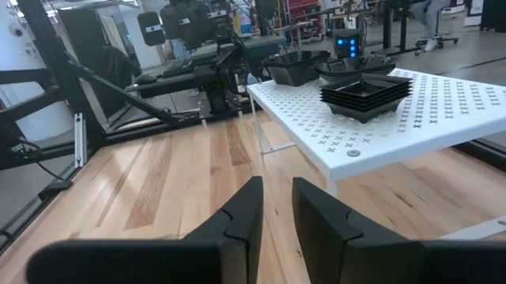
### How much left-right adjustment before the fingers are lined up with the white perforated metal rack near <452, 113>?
168mm to the right

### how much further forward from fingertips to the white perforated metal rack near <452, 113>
127mm

